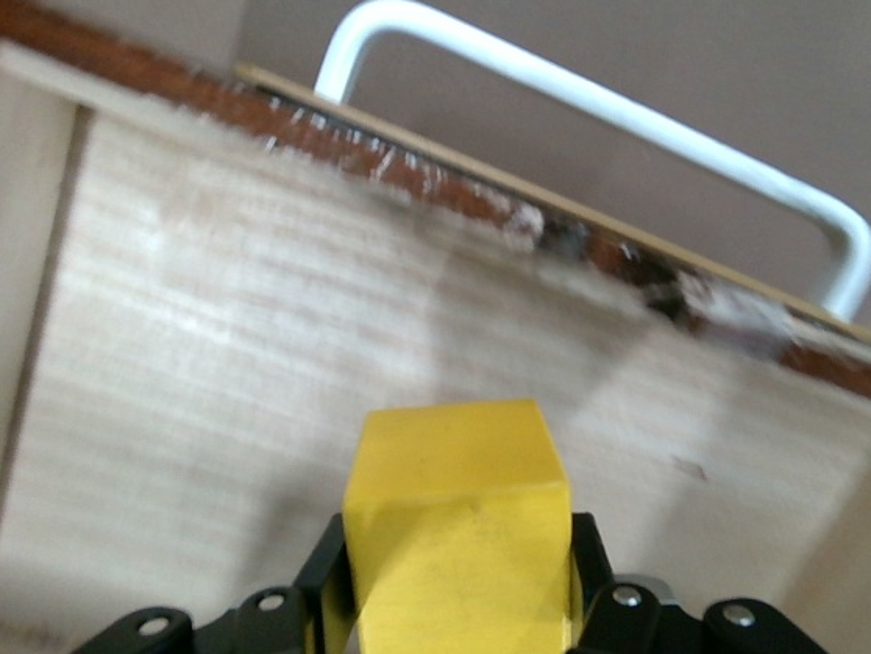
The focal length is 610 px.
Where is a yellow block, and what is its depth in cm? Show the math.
Position in the image: (458, 537)
Opposite edges: (347, 550), (569, 527)
Size in pixels = √((569 - 347)² + (550 - 527)²) = 223 px
Physical size ≈ 4.9 cm
Depth = focal length · physical size / size in pixels = 610 · 4.9 / 223 = 13.4 cm
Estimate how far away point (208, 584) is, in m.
0.24
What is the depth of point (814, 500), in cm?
24.0
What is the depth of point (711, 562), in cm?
24.9
